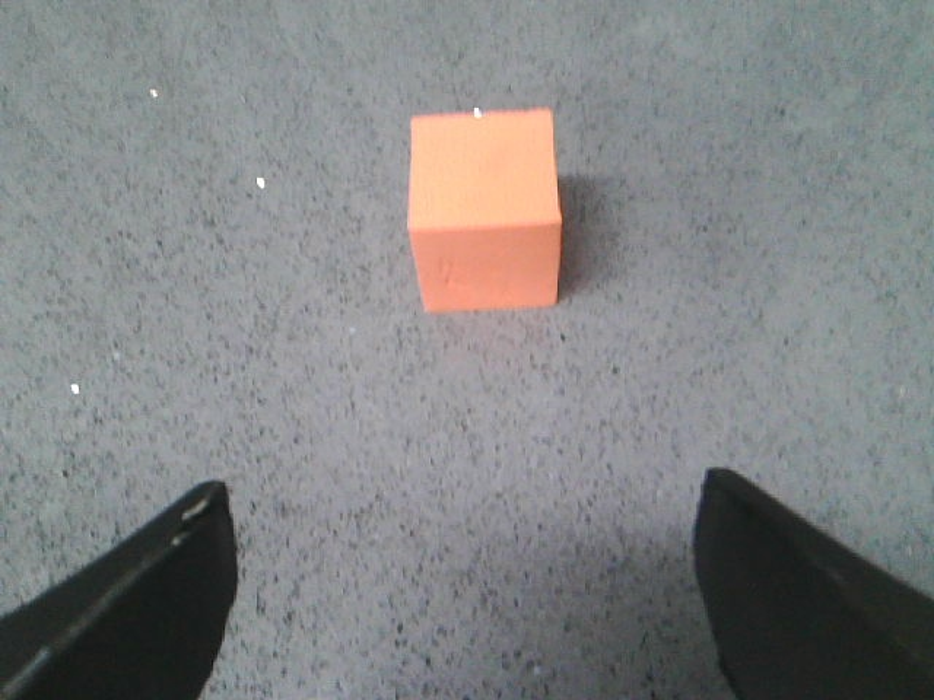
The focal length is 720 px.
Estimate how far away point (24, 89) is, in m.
0.427
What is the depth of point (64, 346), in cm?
33.4
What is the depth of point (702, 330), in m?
0.315
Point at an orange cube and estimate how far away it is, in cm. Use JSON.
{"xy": [485, 210], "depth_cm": 27.8}
